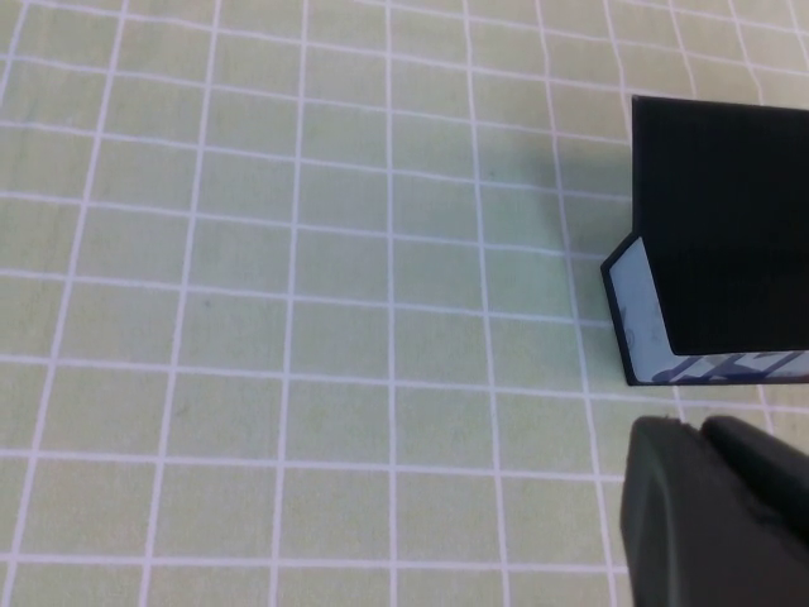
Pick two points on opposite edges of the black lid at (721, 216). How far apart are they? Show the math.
True size ~ 12.4 cm
Endpoints: (721, 104), (721, 352)
Size in the image = 352 - 104 = 248 px
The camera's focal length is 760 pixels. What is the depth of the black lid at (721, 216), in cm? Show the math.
Distance = focal length * true size / size in the image = 760 * 12.4 / 248 = 38.0 cm
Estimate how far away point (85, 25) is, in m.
0.40
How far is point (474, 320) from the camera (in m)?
0.37
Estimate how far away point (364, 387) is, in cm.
34.2
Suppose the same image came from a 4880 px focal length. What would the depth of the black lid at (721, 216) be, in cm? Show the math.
Distance = focal length * true size / size in the image = 4880 * 12.4 / 248 = 244.0 cm
